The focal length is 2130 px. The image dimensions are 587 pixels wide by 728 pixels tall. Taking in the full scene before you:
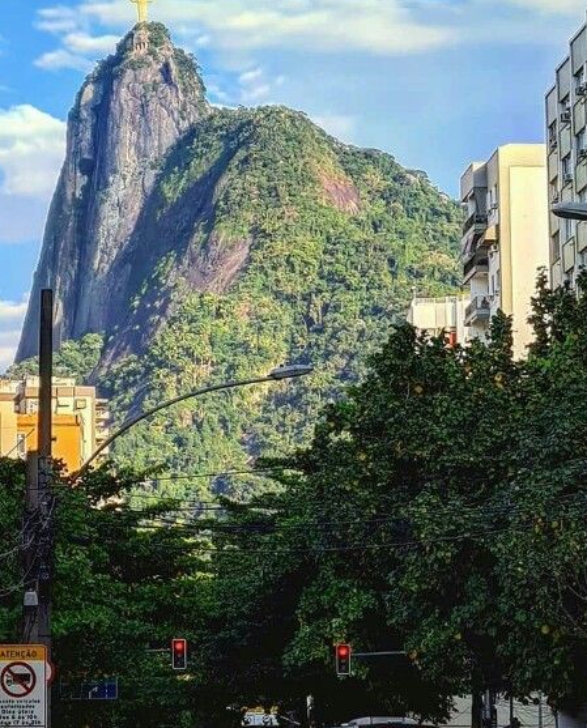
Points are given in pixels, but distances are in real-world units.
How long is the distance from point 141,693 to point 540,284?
2109 centimetres

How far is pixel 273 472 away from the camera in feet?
254

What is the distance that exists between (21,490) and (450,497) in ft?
64.8

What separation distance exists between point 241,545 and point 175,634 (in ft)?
30.5

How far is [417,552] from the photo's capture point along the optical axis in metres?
46.2

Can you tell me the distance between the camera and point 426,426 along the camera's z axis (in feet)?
160

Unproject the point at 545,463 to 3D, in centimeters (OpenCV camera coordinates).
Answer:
(500, 197, 4238)

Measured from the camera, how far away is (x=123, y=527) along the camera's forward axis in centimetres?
7025

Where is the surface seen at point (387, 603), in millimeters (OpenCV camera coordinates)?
(2311, 5876, 52407)

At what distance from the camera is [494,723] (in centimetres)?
7310

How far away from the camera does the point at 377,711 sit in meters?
69.3

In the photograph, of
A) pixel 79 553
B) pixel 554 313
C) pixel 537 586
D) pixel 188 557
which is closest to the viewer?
pixel 537 586

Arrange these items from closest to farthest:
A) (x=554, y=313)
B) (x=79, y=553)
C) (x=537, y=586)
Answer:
(x=537, y=586)
(x=554, y=313)
(x=79, y=553)

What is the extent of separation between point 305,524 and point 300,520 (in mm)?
1878

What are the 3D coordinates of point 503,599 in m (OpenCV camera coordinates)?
(4.34, 4.86, 44.07)

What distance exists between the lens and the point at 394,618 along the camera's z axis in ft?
155

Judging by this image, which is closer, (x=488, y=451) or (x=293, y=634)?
(x=488, y=451)

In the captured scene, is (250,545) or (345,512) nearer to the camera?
(345,512)

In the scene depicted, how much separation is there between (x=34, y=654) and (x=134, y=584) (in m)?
44.4

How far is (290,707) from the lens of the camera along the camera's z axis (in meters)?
79.1

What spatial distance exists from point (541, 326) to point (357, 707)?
26.0 meters

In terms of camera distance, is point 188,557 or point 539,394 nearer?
point 539,394

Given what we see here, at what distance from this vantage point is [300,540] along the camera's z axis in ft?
199
